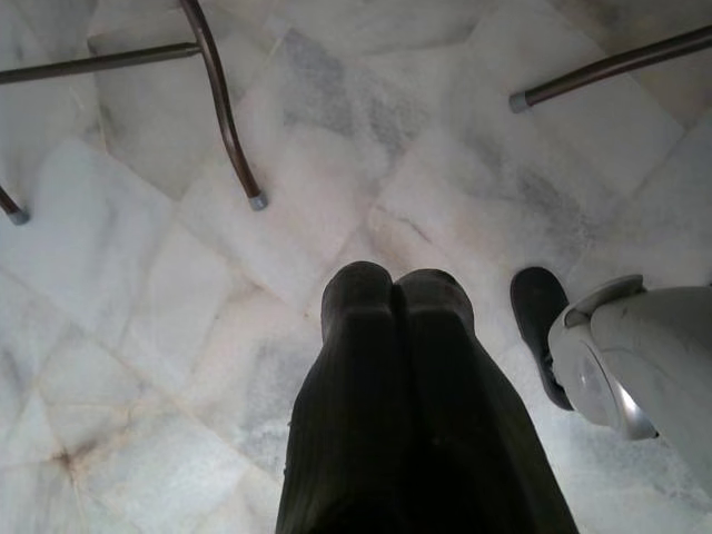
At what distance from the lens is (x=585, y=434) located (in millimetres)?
636

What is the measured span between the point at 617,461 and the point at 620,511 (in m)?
0.070

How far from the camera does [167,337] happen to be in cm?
74.8

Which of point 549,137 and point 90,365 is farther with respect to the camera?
point 90,365

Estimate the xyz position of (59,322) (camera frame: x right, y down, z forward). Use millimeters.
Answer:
(-521, 100, 795)

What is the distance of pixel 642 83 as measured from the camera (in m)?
0.610

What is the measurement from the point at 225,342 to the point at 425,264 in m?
0.336

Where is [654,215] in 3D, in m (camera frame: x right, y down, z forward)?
(0.392, -0.065, 0.611)

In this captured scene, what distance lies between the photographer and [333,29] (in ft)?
2.258

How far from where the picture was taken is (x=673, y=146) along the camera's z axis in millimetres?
605

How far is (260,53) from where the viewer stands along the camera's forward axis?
71.1 centimetres

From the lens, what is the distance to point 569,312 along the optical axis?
14.78 inches

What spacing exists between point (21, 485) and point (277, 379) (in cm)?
53.3

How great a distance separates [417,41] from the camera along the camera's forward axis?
2.179ft

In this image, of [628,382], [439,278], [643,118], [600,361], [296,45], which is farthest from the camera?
[296,45]

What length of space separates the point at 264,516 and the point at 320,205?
495 millimetres

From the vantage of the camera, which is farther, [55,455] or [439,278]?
[55,455]

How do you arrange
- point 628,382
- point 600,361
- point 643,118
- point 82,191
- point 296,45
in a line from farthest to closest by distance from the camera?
1. point 82,191
2. point 296,45
3. point 643,118
4. point 600,361
5. point 628,382

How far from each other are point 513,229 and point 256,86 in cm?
44.3

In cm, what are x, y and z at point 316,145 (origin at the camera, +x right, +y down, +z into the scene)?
(-6.6, -18.0, 69.3)

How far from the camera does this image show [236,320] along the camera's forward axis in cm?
72.1

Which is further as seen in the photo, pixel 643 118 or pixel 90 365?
pixel 90 365

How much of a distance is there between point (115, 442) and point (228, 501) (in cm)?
22.2
